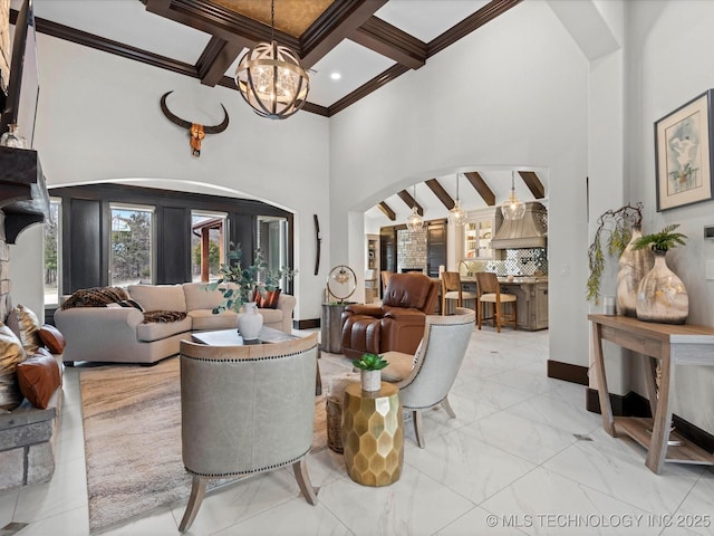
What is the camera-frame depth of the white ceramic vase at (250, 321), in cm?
327.0
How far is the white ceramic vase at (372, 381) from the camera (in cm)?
198.8
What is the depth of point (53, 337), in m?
2.930
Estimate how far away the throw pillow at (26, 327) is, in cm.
279.9
